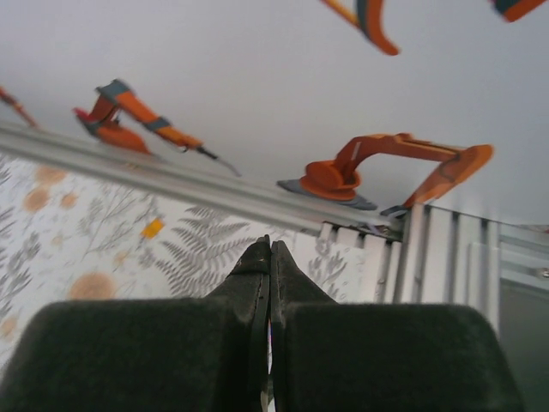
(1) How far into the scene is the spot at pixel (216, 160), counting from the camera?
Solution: about 42.0 centimeters
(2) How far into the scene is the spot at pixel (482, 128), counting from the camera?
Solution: about 25.7 centimeters
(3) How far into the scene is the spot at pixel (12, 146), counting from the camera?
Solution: about 43.7 centimeters
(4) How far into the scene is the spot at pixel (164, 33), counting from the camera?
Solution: about 27.5 centimeters
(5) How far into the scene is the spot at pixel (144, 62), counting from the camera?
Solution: about 30.9 centimeters
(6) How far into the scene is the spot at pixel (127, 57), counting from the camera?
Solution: about 31.0 centimeters
